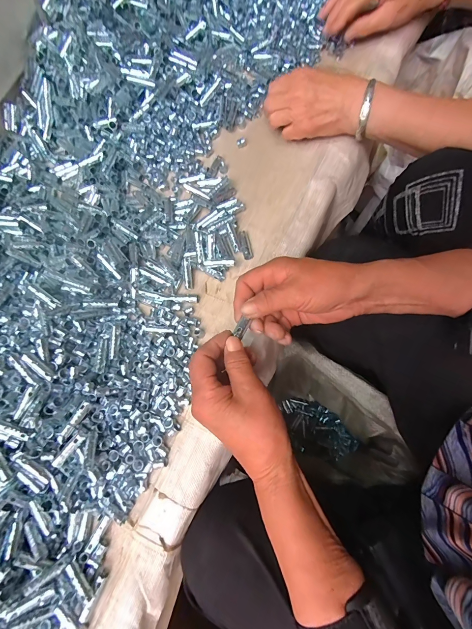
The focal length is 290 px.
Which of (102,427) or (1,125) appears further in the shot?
(1,125)

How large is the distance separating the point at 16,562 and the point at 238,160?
0.54m

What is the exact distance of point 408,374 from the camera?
1.146ft

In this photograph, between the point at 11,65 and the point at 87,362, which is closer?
the point at 87,362

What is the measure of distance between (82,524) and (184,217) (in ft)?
1.24

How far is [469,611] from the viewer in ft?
0.62

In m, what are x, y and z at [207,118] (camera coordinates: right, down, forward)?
(-0.042, -0.296, 0.446)

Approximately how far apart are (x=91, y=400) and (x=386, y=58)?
631 millimetres

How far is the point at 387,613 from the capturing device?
0.633 ft

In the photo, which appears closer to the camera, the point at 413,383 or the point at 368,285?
the point at 368,285

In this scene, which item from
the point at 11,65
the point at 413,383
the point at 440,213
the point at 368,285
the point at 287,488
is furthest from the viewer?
the point at 11,65

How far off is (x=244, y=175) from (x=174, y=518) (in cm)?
43.6

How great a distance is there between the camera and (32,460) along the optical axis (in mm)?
297

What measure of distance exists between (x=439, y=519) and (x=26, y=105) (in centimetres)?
80.0

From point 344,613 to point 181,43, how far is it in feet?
2.50

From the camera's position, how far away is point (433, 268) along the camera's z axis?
0.26 metres

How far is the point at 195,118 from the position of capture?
448 millimetres

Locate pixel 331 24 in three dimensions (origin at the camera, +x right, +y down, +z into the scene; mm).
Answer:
(144, -435, 441)

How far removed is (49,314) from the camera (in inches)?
13.29

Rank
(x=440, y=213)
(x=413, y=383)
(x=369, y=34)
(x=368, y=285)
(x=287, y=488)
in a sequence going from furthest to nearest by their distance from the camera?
1. (x=369, y=34)
2. (x=413, y=383)
3. (x=440, y=213)
4. (x=368, y=285)
5. (x=287, y=488)

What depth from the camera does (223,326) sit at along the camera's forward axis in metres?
0.35

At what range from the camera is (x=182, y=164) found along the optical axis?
0.44 metres

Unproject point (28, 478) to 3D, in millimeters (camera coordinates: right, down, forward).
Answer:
(-210, 167, 296)
